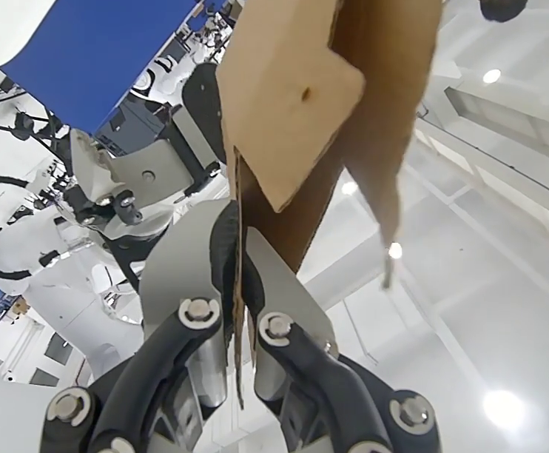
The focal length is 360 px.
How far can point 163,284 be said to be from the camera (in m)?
0.10

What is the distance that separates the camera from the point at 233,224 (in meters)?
0.12

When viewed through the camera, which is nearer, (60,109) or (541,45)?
(60,109)

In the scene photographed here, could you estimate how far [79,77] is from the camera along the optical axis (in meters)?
1.07

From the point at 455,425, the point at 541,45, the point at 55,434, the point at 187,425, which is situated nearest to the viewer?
the point at 55,434

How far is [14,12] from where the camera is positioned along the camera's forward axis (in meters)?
0.43

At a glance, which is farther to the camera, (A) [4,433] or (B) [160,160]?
(A) [4,433]

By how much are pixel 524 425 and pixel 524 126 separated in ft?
12.47

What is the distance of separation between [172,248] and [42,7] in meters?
0.59

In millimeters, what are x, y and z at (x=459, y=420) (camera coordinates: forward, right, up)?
(4128, 2120, -2217)

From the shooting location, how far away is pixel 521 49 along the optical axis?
5318mm

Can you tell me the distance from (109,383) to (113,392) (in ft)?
0.03

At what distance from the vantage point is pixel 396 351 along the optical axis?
5151 millimetres

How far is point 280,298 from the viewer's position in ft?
0.32

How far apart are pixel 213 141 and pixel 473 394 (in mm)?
4980

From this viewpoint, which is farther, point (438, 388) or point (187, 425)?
point (438, 388)

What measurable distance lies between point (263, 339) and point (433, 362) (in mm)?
5329

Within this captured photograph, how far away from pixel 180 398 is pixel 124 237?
0.21 m

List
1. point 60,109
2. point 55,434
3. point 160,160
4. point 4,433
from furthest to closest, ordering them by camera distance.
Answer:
point 60,109 → point 4,433 → point 160,160 → point 55,434

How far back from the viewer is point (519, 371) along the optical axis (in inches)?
158.47

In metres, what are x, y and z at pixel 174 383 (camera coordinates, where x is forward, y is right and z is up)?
(0.076, -0.022, -0.035)

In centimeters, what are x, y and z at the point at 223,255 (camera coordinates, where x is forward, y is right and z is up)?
(10.9, -1.6, -0.9)

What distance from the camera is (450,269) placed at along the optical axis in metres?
5.28
